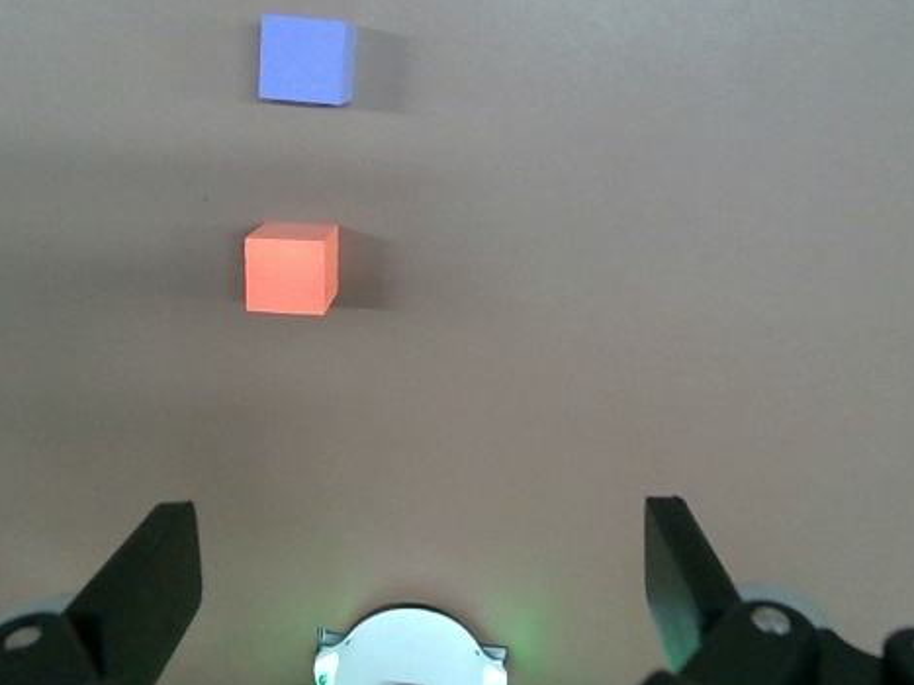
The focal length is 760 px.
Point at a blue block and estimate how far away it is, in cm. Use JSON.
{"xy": [304, 51], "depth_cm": 54.4}
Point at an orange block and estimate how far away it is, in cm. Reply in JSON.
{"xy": [292, 257], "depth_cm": 58.3}
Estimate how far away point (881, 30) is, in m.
0.597
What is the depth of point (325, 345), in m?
0.668
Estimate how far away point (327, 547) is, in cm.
71.9
